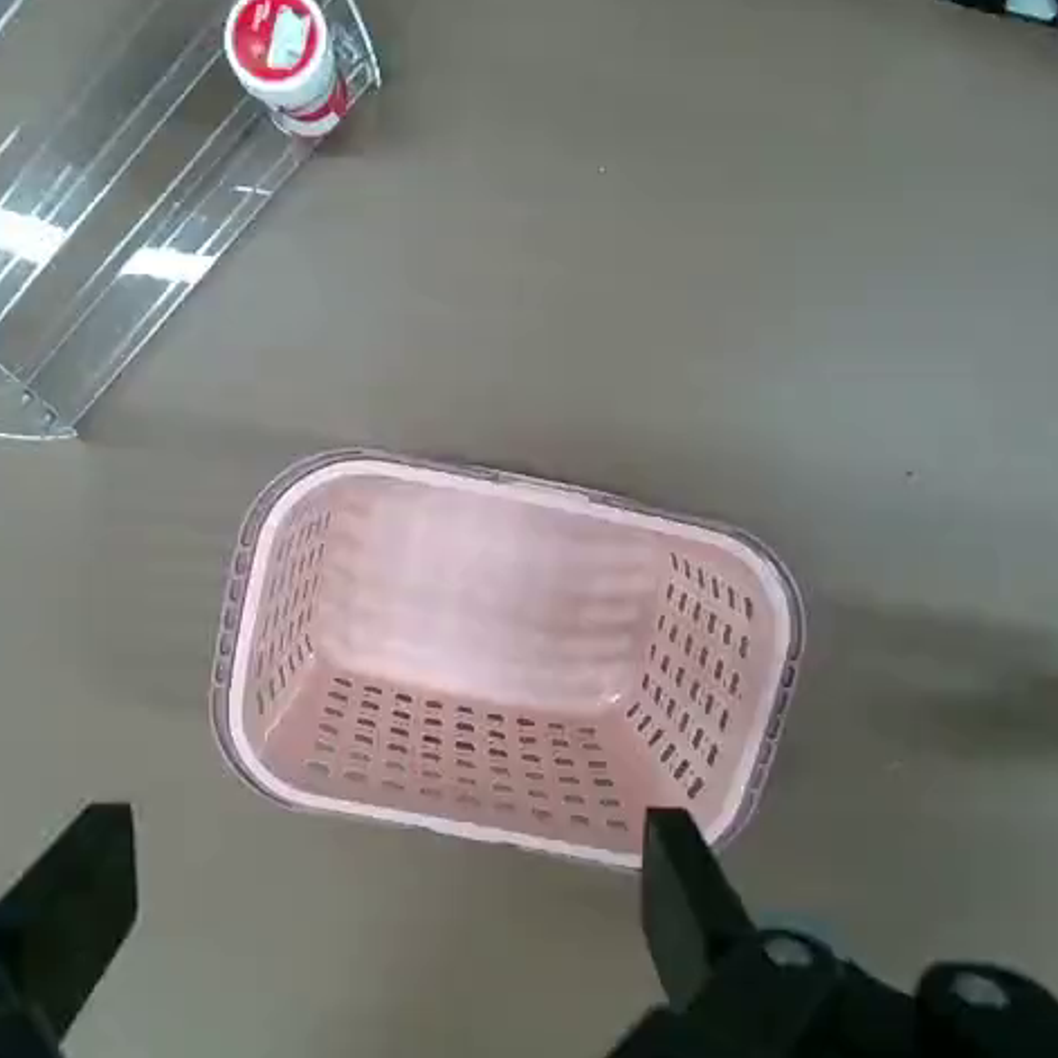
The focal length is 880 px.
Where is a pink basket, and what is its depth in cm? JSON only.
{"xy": [484, 654], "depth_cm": 62.8}
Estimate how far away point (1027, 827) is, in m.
0.668
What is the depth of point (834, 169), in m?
0.578
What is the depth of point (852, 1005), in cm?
9.2
